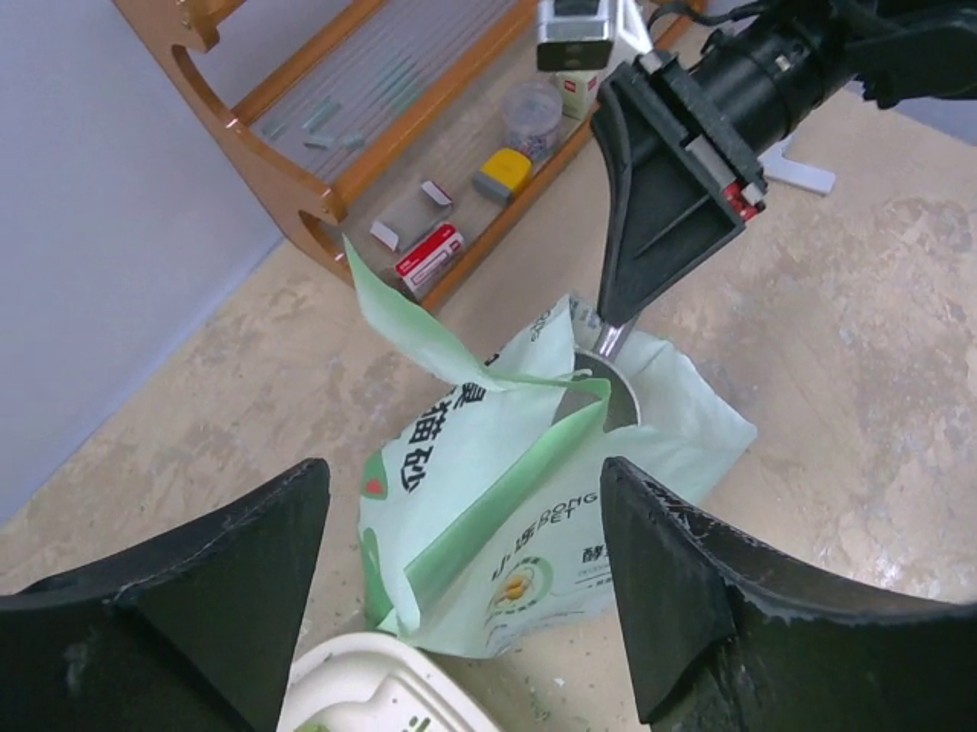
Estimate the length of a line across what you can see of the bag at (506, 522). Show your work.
Actual span ≈ 20.3 cm
Endpoints: (474, 658), (560, 300)
Span in pixels = √((560 − 474)² + (658 − 300)²) = 368 px
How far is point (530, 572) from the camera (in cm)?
30.7
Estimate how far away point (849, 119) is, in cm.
59.3
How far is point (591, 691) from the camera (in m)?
0.44
